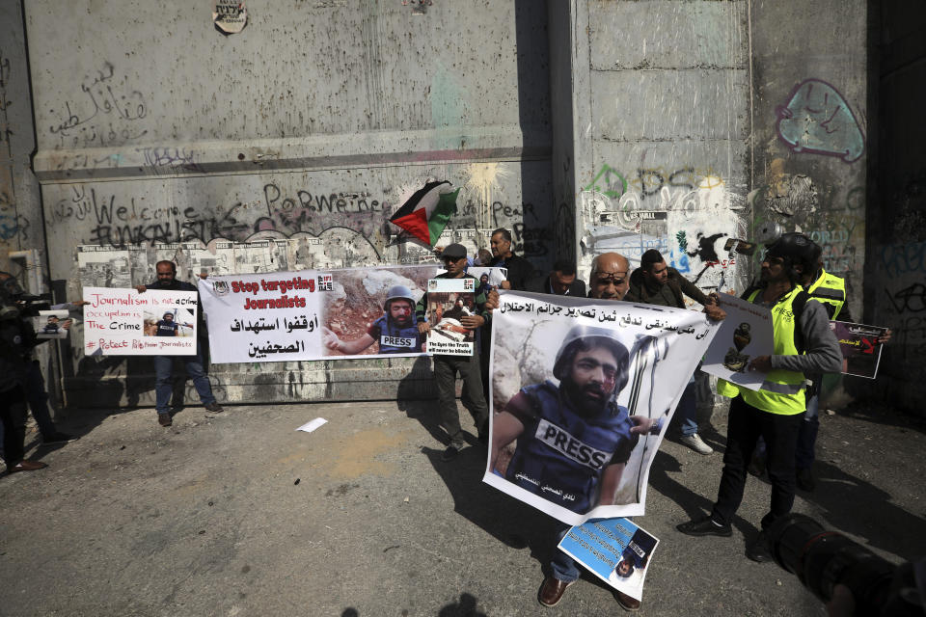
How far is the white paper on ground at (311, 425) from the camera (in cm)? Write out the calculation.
Opposite edges: (296, 430), (327, 420)
Real span ≈ 37.0 cm
Span in the image = √((327 - 296)² + (430 - 420)²) = 33 px
Focal length ≈ 480 px
Distance from the camera = focal length × real span / span in the image = 480 × 37.0 / 33 = 538.2 cm
